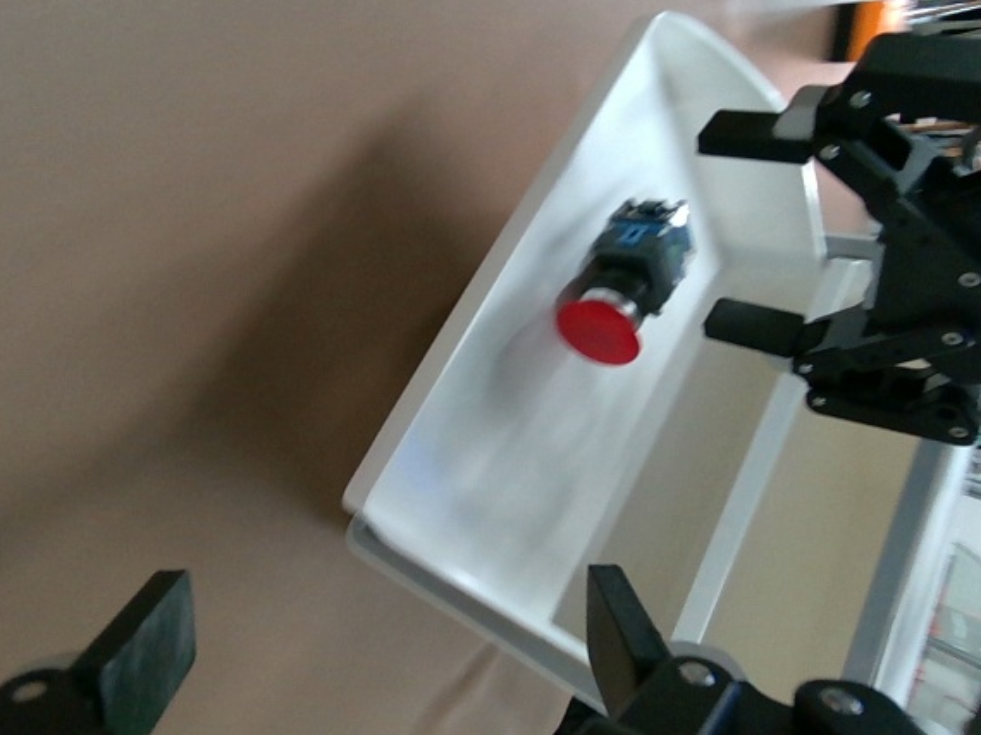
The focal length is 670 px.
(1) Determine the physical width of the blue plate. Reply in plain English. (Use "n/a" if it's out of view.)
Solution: n/a
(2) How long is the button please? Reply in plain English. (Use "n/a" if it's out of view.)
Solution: Measured end to end, the button is approximately 8.5 centimeters.
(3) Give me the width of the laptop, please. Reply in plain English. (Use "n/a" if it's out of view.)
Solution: n/a
